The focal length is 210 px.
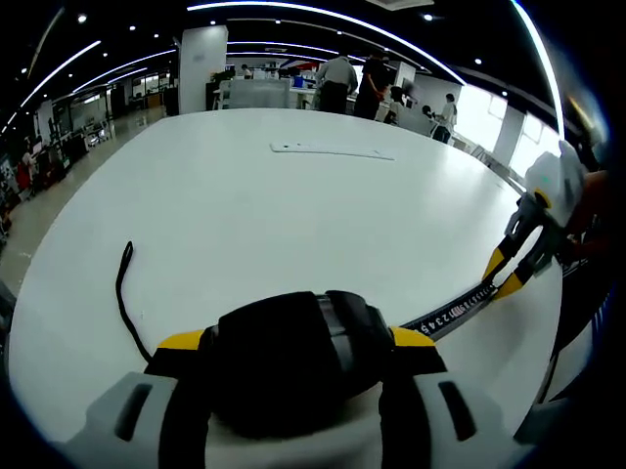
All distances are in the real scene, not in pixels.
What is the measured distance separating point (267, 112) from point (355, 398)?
86.5cm

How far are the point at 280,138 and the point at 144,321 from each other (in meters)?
0.446

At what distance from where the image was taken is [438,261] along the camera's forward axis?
8.17 inches

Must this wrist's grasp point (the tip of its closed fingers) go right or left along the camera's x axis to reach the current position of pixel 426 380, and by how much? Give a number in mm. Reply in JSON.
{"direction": "right", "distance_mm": 39}

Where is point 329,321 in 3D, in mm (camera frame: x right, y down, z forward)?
(8, 28, 63)

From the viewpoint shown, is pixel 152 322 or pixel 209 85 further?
pixel 209 85

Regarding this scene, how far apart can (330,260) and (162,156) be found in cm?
38.5

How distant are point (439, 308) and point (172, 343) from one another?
20.0cm

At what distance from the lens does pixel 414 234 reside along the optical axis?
0.782 feet

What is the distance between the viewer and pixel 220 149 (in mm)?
359

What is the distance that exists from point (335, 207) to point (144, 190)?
280 mm

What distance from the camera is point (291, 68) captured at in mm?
4472

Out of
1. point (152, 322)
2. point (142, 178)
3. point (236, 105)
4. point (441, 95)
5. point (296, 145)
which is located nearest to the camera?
point (152, 322)

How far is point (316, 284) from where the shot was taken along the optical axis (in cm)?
16.7

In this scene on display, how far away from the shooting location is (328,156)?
0.383 metres

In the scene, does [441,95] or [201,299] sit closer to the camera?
[201,299]

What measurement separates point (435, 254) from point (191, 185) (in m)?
0.336

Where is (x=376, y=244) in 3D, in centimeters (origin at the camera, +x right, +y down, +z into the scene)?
(7.8, 0.8, 21.3)

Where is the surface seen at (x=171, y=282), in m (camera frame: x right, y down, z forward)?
(-0.111, 0.038, 0.144)

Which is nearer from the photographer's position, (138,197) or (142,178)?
(138,197)

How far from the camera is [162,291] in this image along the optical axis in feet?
0.448

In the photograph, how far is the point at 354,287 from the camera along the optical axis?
0.169m

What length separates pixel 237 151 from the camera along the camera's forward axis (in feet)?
1.156

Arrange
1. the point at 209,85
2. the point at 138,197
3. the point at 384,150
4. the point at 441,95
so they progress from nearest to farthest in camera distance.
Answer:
1. the point at 138,197
2. the point at 384,150
3. the point at 209,85
4. the point at 441,95

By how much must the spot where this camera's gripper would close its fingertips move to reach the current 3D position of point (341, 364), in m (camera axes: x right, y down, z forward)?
(0.008, -0.019, -0.061)

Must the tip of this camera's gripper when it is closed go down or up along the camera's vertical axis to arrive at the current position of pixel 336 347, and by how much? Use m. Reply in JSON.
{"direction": "up", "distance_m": 0.024}

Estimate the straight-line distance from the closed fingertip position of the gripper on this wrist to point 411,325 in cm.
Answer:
8.5
